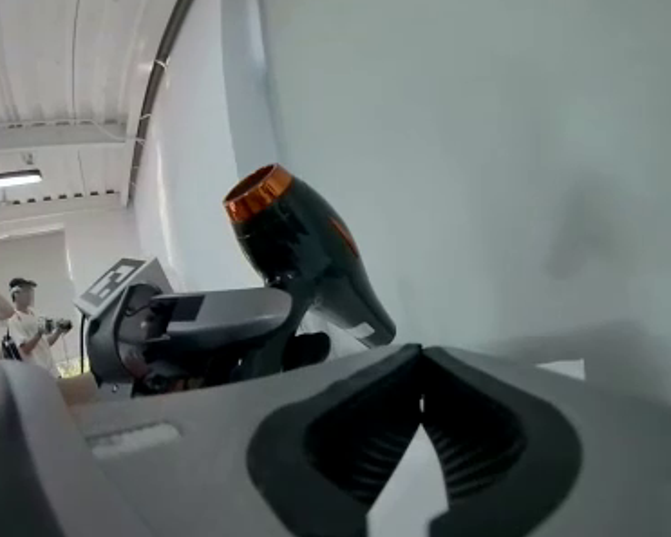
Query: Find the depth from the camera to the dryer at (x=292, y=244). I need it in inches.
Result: 7.8 in.
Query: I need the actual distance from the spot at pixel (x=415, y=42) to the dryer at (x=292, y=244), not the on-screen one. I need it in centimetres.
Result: 61.1 cm.
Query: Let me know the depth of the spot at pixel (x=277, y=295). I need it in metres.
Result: 0.170 m.
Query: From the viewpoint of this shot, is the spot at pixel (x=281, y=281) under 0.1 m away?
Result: No.
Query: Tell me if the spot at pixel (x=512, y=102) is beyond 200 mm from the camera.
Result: Yes.
